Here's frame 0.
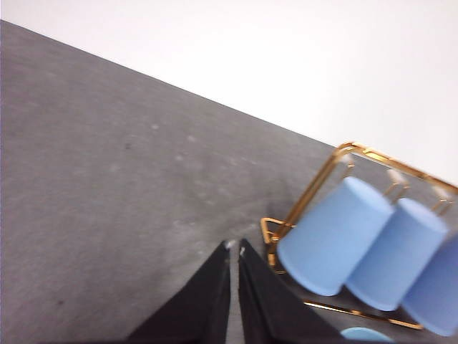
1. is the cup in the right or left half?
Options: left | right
right
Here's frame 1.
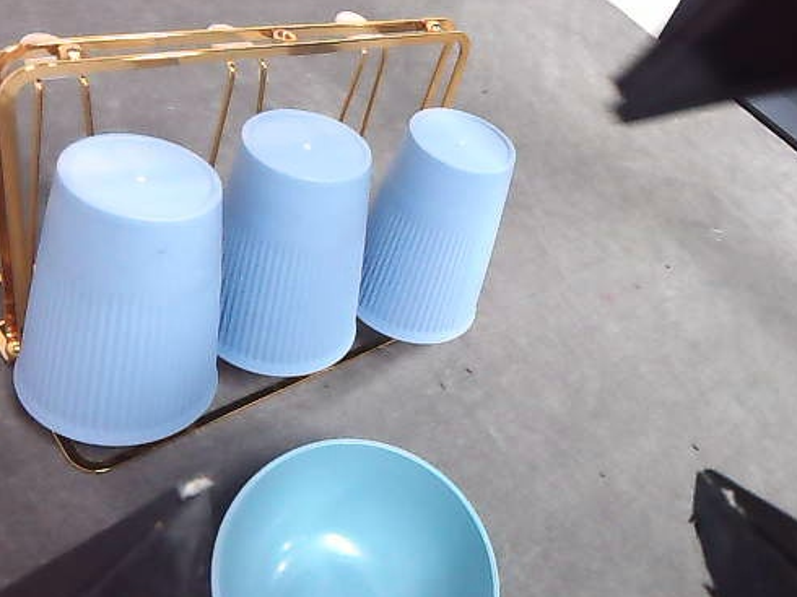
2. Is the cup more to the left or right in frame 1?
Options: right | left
left
